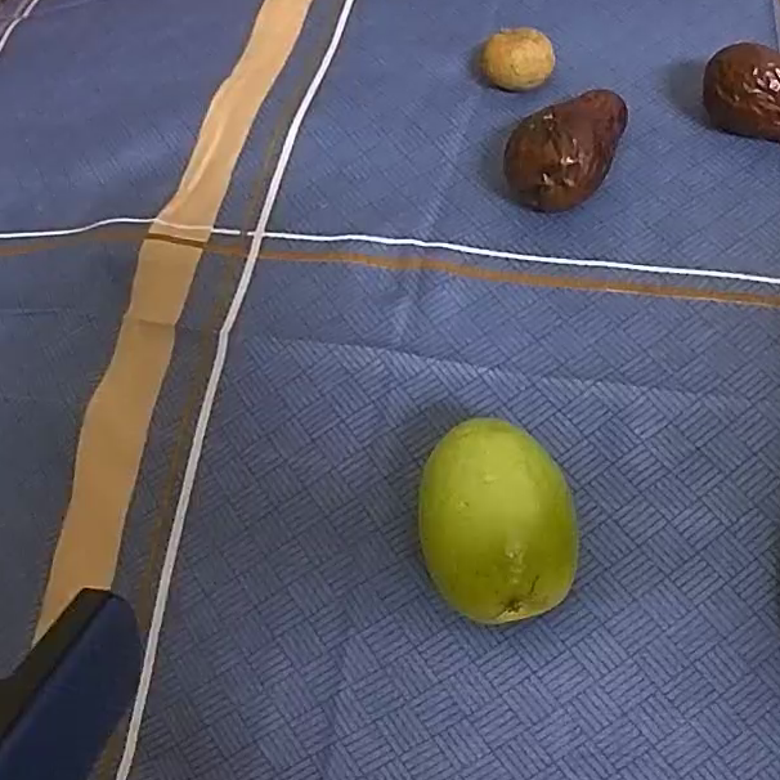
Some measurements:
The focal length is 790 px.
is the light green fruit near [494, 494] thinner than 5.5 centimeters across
Yes.

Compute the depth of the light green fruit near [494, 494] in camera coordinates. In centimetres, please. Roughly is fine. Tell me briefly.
The light green fruit near [494, 494] sits about 18 centimeters away.

